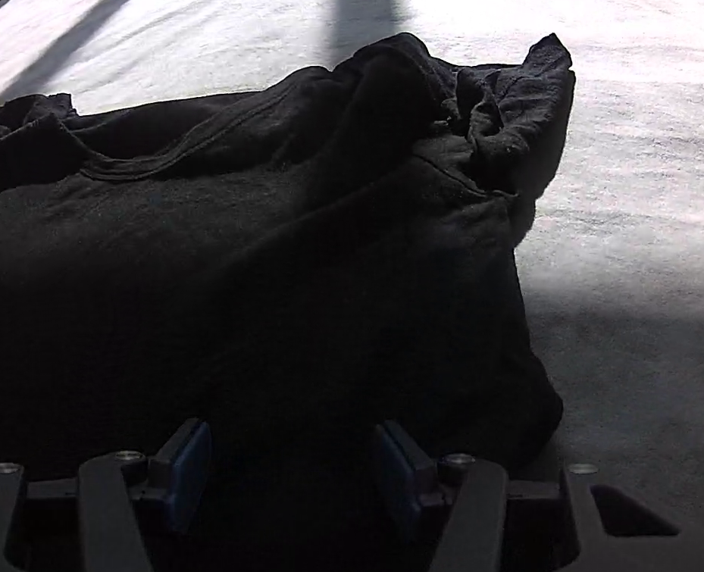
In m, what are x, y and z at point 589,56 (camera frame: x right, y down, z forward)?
(0.158, -0.149, 0.324)

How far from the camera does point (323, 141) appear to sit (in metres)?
0.269

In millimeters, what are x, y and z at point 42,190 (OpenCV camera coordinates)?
(-171, -55, 277)

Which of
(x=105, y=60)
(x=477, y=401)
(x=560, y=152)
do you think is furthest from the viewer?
(x=105, y=60)

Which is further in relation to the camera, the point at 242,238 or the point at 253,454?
the point at 242,238

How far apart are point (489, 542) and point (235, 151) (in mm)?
237

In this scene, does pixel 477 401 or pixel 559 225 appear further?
pixel 559 225

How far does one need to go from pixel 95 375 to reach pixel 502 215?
0.168 m

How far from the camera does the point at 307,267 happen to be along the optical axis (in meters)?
0.215

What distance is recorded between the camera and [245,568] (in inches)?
5.48

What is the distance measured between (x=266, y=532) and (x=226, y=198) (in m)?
0.156

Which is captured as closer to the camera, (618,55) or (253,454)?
(253,454)

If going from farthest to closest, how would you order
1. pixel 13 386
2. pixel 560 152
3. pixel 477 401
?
pixel 560 152
pixel 13 386
pixel 477 401

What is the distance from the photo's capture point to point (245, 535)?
0.478 ft

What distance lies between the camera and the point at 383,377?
17.6cm

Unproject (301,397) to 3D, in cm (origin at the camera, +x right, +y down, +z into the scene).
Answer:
(-1.6, 3.5, 17.5)

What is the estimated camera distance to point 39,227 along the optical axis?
0.836 ft

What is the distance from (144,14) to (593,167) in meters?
0.453

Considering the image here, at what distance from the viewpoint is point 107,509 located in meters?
0.072

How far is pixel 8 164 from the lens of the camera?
288 millimetres

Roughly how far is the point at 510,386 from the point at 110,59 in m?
0.416

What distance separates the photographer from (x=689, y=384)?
163 mm

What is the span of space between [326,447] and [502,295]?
7.9 cm
